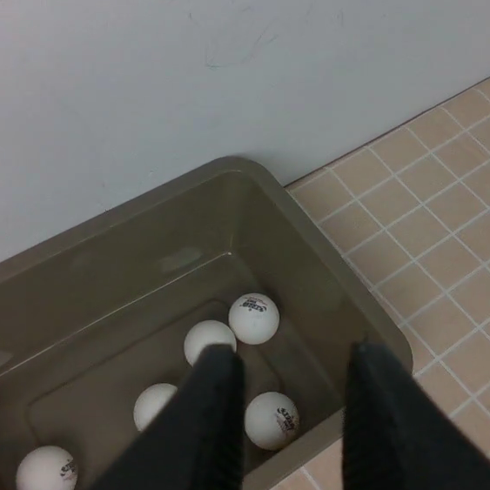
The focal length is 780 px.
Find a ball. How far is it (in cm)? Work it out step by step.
Pixel: (46, 469)
Opposite edges: (16, 476), (77, 476)
Span in the image = 77 - 16 = 61 px
Real span: about 4.0 cm
Distance = focal length * real span / span in the image = 780 * 4.0 / 61 = 51.1 cm
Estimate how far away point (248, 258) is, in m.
0.659
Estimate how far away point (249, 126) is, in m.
0.614
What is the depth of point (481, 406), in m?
0.617
